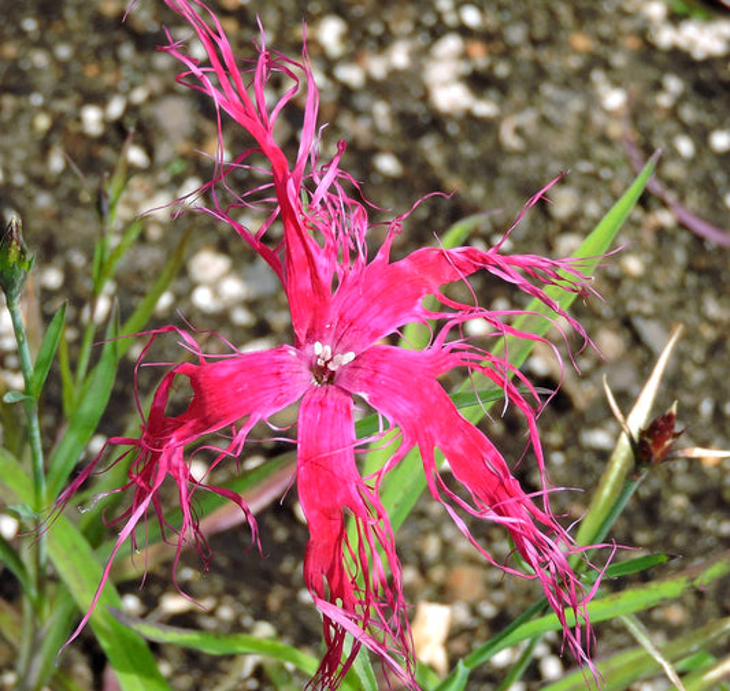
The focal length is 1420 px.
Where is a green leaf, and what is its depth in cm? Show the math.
Location: (517, 349)
Opposite edges: (382, 502), (653, 158)
Span in pixels = √((653 - 382)² + (502 - 158)²) = 438 px
Actual span ≈ 5.6 cm
Distance from the camera = focal length · actual span / span in pixels = 1420 · 5.6 / 438 = 18.2 cm
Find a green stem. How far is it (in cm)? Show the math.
Location: (37, 487)
Opposite edges: (18, 298), (21, 684)
Span in pixels = √((21 - 18)² + (684 - 298)²) = 386 px
Actual span ≈ 4.8 cm
Distance from the camera = focal length · actual span / span in pixels = 1420 · 4.8 / 386 = 17.7 cm
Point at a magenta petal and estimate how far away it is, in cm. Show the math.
Location: (470, 467)
Opposite edges: (374, 346), (588, 658)
Span in pixels = √((588 - 374)² + (658 - 346)²) = 378 px
Actual span ≈ 3.9 cm
Distance from the camera = focal length · actual span / span in pixels = 1420 · 3.9 / 378 = 14.7 cm
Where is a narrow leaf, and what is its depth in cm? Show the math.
Location: (85, 415)
Opposite edges: (49, 500), (112, 315)
Span in pixels = √((112 - 49)² + (500 - 315)²) = 195 px
Actual span ≈ 2.4 cm
Distance from the camera = focal length · actual span / span in pixels = 1420 · 2.4 / 195 = 17.5 cm
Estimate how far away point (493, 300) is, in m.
0.254
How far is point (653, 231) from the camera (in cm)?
27.0
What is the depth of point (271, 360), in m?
0.148
